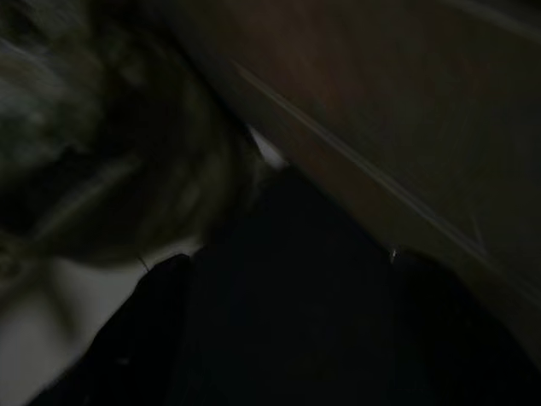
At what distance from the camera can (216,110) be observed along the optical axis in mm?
700

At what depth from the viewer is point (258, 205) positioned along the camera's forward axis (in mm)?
816

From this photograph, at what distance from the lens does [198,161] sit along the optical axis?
0.674m

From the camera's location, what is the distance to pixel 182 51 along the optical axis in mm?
644

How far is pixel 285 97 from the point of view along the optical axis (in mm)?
413

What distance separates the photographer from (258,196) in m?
0.821

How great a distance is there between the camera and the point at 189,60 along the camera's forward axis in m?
0.660

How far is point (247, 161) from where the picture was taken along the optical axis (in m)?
0.791

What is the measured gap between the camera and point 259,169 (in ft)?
2.685
